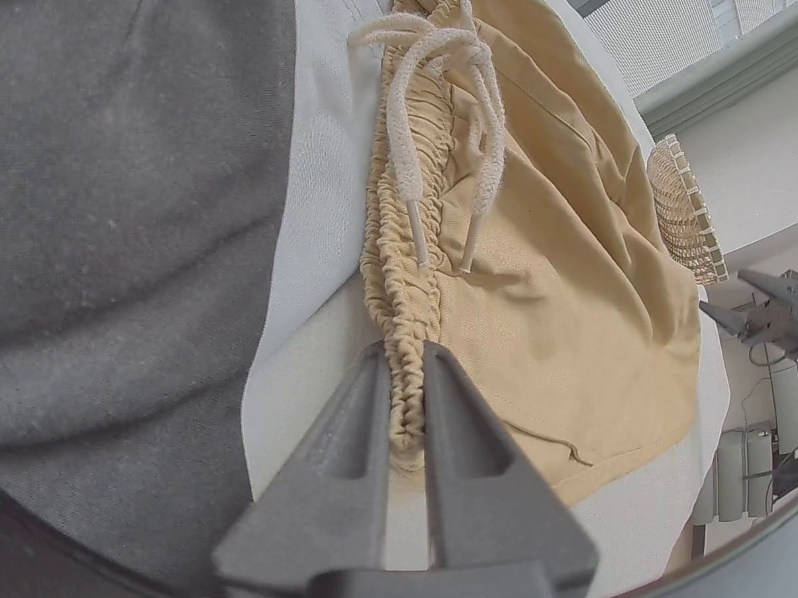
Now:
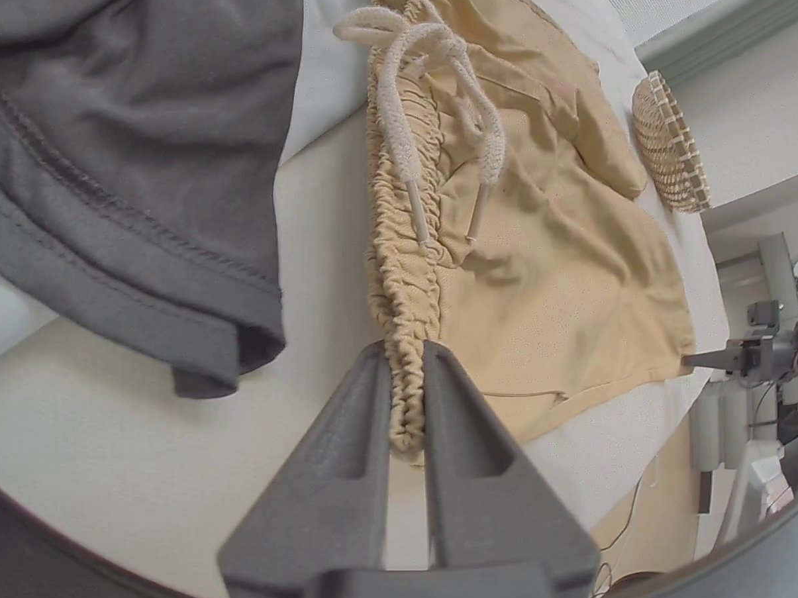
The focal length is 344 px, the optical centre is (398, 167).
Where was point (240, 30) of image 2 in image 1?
[154, 177]
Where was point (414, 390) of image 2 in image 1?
on the gripper
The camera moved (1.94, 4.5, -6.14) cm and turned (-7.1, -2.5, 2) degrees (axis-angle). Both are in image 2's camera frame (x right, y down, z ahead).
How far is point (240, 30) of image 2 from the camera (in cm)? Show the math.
In image 1: (154, 177)
Lens distortion: too large to triangulate
Depth by eye ≈ 10.9 cm
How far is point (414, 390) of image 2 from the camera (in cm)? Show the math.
In image 1: it moves with the camera, so can't triangulate
Depth by eye ≈ 7.0 cm
